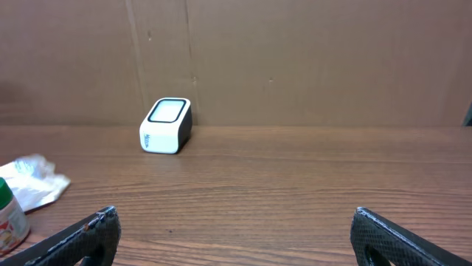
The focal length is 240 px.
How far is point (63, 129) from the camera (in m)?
0.663
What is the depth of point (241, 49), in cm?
56.1
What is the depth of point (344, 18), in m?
0.511
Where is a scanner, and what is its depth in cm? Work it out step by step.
Position in the image: (166, 125)
Opposite edges: (140, 125), (192, 125)
Size in pixels = 192 - 140 = 52 px
Physical size ≈ 11.3 cm
Distance from the camera = focal length × physical size / size in pixels = 240 × 11.3 / 52 = 52.2 cm
